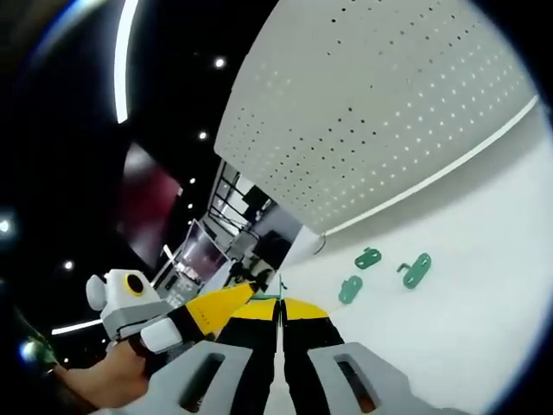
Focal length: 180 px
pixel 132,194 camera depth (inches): 24.0
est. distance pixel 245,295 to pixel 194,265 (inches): 34.2
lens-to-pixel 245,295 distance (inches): 4.8
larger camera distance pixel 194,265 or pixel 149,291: pixel 194,265
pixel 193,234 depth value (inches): 29.6
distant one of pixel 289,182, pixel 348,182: pixel 289,182
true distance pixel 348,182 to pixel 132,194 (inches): 32.7
